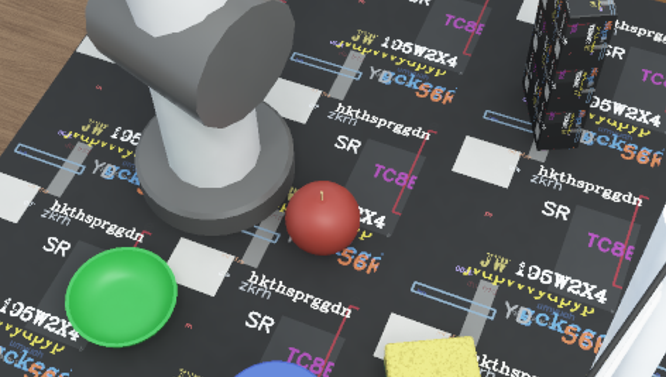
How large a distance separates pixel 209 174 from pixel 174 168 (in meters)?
0.040

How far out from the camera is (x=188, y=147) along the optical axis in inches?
34.33

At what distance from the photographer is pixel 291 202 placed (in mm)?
894

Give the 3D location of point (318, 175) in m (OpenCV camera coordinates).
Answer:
(-0.014, -0.012, 0.967)

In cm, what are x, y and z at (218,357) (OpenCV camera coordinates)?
(-9.5, 14.0, 86.8)

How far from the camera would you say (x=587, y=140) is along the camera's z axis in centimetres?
98.4

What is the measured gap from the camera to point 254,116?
0.895 metres

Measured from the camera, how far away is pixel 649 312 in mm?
471

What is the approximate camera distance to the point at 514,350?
86.8cm

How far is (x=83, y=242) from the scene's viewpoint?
0.932 m

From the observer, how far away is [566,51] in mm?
863

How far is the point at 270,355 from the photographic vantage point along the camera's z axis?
869mm

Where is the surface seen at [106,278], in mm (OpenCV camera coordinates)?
(-195, 78, 903)
